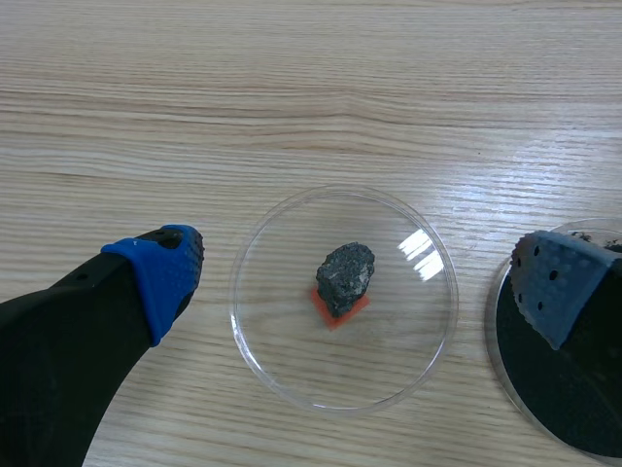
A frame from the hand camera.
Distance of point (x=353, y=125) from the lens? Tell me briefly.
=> 18.5 cm.
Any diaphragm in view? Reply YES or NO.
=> NO
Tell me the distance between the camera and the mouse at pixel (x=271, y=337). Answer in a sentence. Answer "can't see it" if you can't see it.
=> can't see it
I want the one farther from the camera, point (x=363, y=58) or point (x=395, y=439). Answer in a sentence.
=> It's point (x=363, y=58).
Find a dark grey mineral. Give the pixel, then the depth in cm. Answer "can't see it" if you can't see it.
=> (x=345, y=278), 14.5 cm
